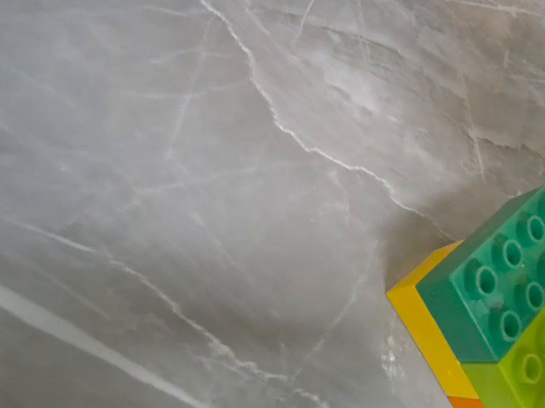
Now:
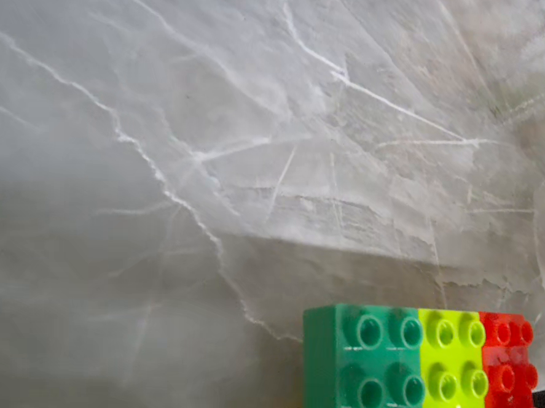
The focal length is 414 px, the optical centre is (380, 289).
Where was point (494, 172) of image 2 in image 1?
[534, 42]
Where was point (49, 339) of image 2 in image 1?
[104, 102]
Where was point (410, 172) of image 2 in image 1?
[439, 25]
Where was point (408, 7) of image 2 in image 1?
out of view
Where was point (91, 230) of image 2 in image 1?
[138, 21]
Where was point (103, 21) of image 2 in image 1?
out of view
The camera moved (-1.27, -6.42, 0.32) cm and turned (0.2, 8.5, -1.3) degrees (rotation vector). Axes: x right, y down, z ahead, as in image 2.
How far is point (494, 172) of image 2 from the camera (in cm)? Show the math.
Same point in image 1: (534, 42)
Lens distortion: small, but non-square pixels can throw off triangulation
Estimated depth ≈ 24.2 cm
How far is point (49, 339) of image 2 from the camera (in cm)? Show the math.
Same point in image 1: (104, 102)
Lens distortion: small, but non-square pixels can throw off triangulation
Estimated depth ≈ 10.4 cm
